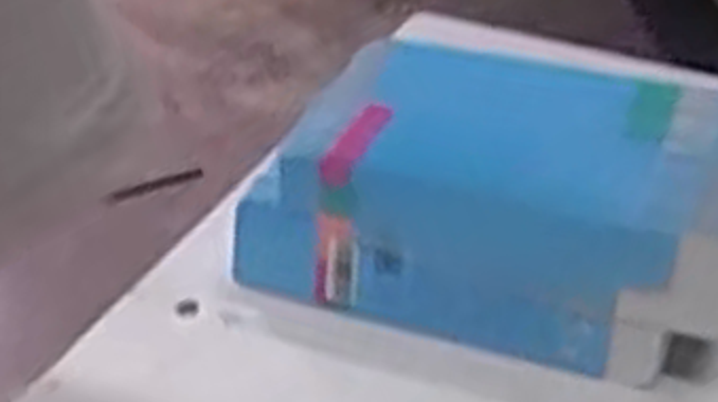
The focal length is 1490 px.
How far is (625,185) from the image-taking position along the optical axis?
487 mm

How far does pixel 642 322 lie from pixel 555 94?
3.95 inches

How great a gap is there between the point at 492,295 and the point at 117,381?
0.418ft

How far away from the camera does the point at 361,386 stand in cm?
48.5

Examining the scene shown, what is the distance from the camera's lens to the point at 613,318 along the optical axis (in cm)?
48.1

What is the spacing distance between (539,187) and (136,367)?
14.6 cm

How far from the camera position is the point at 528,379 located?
488 mm

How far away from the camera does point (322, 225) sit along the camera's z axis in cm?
50.8

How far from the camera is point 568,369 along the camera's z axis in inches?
19.56

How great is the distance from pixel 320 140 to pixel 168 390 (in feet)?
0.326

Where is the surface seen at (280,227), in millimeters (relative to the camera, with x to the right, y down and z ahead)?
(-27, 9, 518)

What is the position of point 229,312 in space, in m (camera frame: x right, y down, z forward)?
(-0.045, 0.039, 0.518)

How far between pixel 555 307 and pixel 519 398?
0.032 meters

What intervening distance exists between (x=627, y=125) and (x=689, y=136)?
0.020 meters

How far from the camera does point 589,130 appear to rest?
518mm

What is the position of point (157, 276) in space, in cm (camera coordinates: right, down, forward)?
(-7.2, 2.7, 52.9)

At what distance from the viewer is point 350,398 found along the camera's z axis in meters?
0.479

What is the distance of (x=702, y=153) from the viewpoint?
50.3cm
